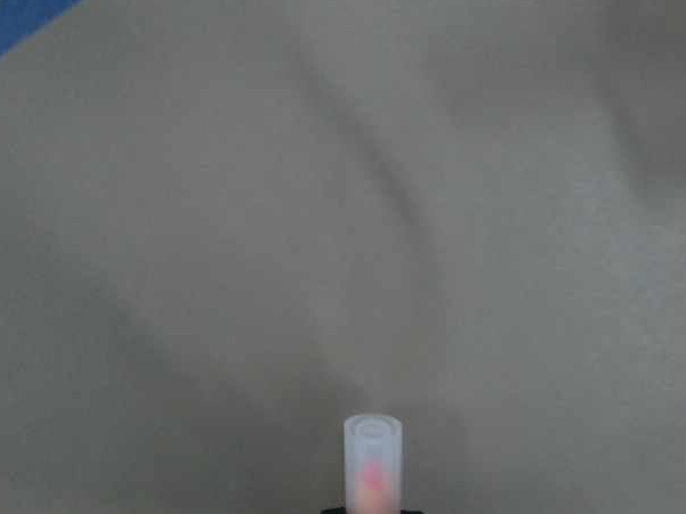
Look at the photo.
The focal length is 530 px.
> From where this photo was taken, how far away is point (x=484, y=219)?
Approx. 0.151 m.
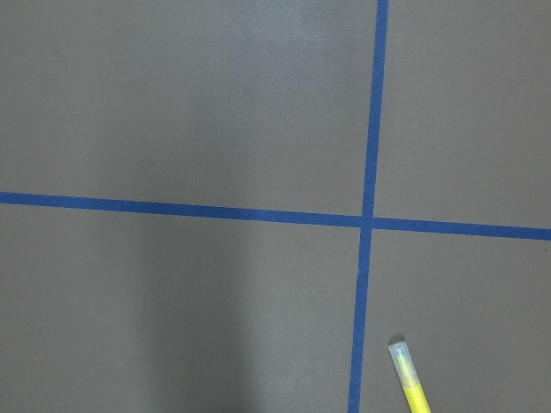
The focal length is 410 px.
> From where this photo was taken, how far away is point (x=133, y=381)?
Approx. 0.350 m.
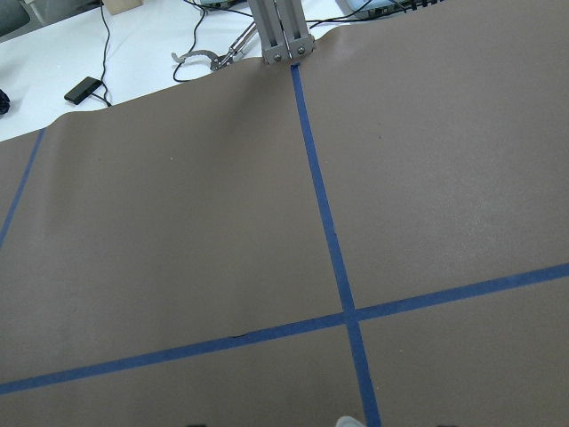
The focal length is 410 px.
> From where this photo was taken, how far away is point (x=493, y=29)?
Approx. 0.486 m.
